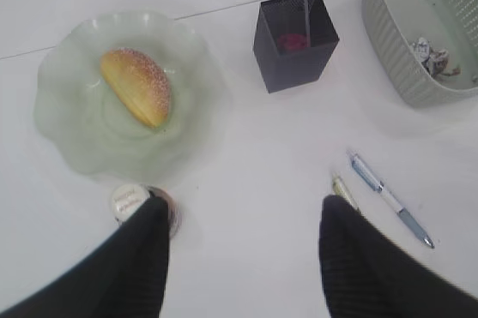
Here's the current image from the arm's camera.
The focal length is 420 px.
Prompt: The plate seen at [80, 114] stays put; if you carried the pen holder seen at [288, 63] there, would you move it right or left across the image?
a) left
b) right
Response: a

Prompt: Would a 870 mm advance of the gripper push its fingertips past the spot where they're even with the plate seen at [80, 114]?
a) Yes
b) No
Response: a

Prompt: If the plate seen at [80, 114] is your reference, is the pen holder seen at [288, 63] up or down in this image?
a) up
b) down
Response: a

